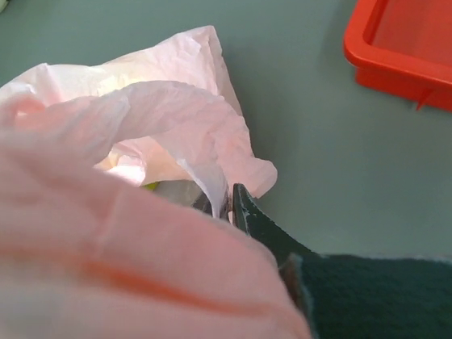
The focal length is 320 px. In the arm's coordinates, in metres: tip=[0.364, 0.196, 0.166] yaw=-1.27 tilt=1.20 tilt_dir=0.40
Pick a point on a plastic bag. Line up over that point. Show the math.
Plastic bag: pixel (152, 115)
Where the gripper would land: (264, 219)
Offset right in the image ≈ -0.036 m
Offset up in the image ≈ 0.039 m
Image right, in the arm's axes = (cos(yaw), sin(yaw)) = (cos(-1.27), sin(-1.27)) = (0.296, -0.955)
Image up, in the arm's axes = (-sin(yaw), cos(yaw)) = (0.955, 0.296)
Move = offset right · image right + offset up · image up = -0.036 · (0.296, -0.955) + 0.039 · (0.955, 0.296) = (0.027, 0.046) m
Target = tip + move = (0.364, 0.196) + (0.027, 0.046) = (0.391, 0.242) m
Distance to move = √(0.027² + 0.046²) = 0.053 m
Lined up to begin with (within 0.02 m)? 0.053 ≥ 0.02, so no
